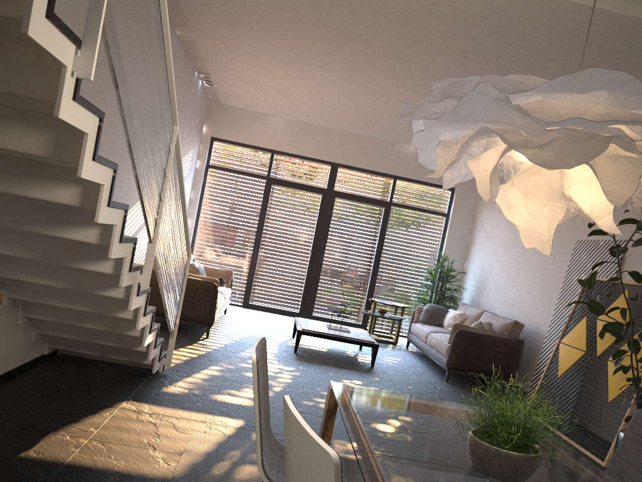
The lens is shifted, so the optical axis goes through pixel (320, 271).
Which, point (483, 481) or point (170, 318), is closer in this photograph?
point (483, 481)

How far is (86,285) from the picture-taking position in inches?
133

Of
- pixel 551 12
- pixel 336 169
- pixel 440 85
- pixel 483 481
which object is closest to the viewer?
pixel 440 85

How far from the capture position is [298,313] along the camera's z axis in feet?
33.5

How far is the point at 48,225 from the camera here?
9.10 ft

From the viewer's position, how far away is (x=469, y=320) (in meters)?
8.23

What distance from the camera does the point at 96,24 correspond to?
6.16 ft

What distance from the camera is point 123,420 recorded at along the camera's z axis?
3.58m

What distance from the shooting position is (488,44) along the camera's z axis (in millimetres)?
5003

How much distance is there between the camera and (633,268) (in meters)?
5.44

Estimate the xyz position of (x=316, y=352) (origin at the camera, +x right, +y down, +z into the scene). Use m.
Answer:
(-0.06, 1.05, 7.20)

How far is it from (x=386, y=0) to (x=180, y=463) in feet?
12.6

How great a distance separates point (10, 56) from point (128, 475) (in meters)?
2.02

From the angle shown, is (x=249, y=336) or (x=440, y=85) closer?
(x=440, y=85)

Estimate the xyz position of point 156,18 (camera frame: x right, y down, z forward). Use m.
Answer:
(-0.76, -1.16, 2.55)

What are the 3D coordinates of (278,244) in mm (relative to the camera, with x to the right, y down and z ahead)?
(-788, -498, 10191)

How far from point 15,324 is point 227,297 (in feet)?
14.1

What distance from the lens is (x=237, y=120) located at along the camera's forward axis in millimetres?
9843

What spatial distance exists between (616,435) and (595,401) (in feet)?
1.59

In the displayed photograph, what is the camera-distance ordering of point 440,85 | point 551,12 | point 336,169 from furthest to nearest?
point 336,169 → point 551,12 → point 440,85

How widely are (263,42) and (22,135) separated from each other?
440 cm

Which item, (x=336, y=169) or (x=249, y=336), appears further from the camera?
(x=336, y=169)

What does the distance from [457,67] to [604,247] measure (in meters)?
2.47
